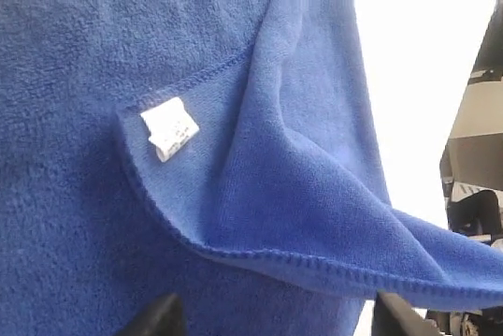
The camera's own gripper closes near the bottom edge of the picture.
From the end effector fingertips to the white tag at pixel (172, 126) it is one hundred two millimetres.
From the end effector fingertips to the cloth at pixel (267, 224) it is eighty-eight millimetres.
